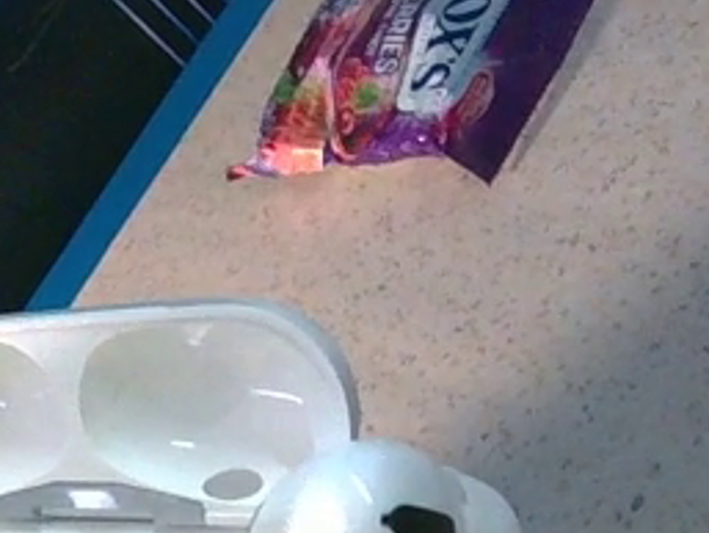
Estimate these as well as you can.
Now find how far point (393, 186) is from point (660, 495). I need it in cm. Round it.
21 cm
Which one's nearer, point (266, 238) or point (566, 346)?
point (566, 346)
Using depth, how far is point (252, 390) from point (566, 346) in cm? Round it.
29 cm
Give the range difference of point (97, 84) relative to point (660, 495). I need it in cm. Round it.
38 cm
depth of point (393, 186)
I need it in cm. Round it.
50 cm
Range to point (139, 390) in cm? Round it.
11 cm
